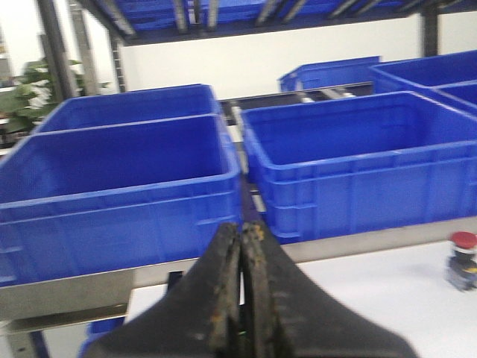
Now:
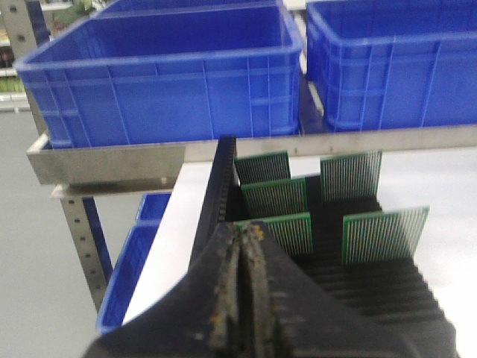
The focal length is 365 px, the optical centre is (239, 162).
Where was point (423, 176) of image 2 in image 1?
[360, 284]
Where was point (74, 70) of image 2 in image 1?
[18, 210]
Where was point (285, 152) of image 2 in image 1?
hidden
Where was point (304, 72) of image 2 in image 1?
[248, 174]
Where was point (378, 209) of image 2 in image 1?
hidden
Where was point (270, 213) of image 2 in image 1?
out of view
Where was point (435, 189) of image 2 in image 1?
[371, 299]
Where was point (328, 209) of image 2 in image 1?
hidden
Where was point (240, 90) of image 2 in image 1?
[185, 213]
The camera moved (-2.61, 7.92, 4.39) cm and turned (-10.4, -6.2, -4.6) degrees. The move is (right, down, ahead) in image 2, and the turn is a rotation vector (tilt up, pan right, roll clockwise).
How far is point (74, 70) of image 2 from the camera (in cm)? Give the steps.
In image 1: (18, 210)
Lens distortion: small
With the camera's turn undone = (18, 210) rotated by (10.4, 6.2, 4.6) degrees = (69, 127)
Disparity in y = 127 - 70 = 57 px
Pixels from centre = 127 - 162 = -35 px
Depth = (focal length * move down - pixels from centre * move ahead) / disparity = (365 * 7.92 - (-35) * 4.39) / 57 = (2890.8 - (-153.65)) / 57 = 3044.45 / 57 = 53.4 cm
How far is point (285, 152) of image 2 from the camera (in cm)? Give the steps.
In image 1: hidden, so can't triangulate
Estimated depth ≈ 40.0 cm
